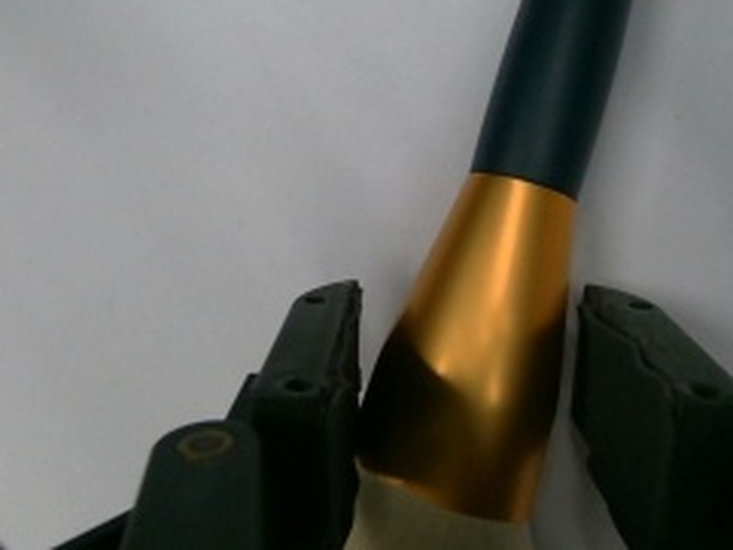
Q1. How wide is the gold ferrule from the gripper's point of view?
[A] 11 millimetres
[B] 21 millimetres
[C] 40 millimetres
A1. B

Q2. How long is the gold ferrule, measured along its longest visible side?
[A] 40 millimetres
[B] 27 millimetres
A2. A

